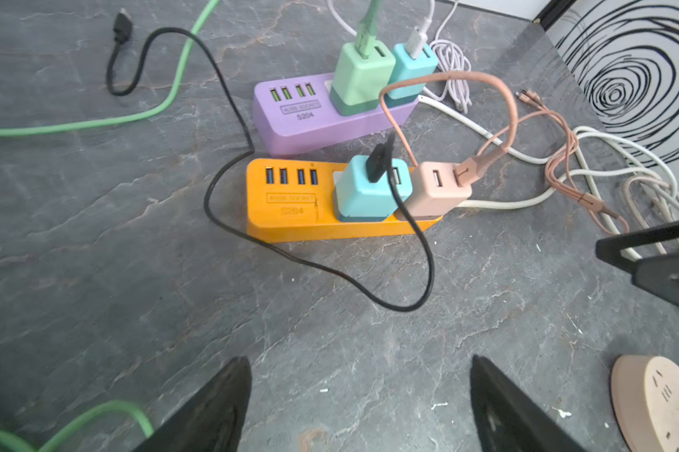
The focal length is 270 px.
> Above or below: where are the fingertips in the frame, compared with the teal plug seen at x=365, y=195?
In the frame, the fingertips are below the teal plug seen at x=365, y=195.
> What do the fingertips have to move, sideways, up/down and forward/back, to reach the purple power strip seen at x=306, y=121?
Should be 4.0 centimeters to the left, 5.2 centimeters up and 16.4 centimeters forward.
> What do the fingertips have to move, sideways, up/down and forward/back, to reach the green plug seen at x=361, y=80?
Should be 0.4 centimeters to the right, 8.0 centimeters up and 16.2 centimeters forward.
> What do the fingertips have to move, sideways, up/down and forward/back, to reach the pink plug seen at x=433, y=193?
Should be 5.0 centimeters to the right, 1.8 centimeters up and 10.4 centimeters forward.
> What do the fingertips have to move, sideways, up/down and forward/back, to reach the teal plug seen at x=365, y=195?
Should be 0.5 centimeters to the right, 2.4 centimeters up and 8.7 centimeters forward.
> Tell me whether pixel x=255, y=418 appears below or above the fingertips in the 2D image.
In the 2D image, pixel x=255, y=418 is below the fingertips.
